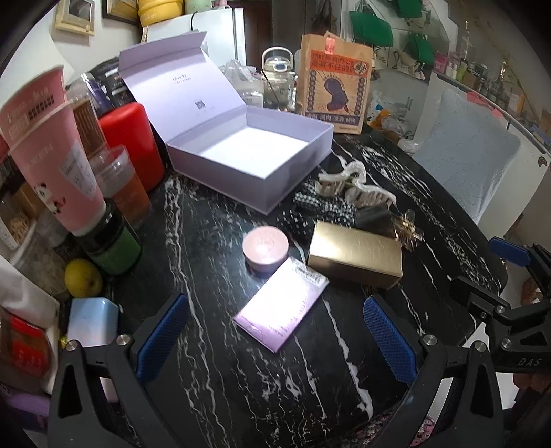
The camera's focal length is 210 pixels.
distance camera to the brown paper bag (cm) ... 33.0
the lilac gift box at x=253, y=154 z distance from camera (cm) ... 37.8
the pink round compact z-depth (cm) ... 22.7
the red canister at x=125, y=125 z distance from camera (cm) ... 22.4
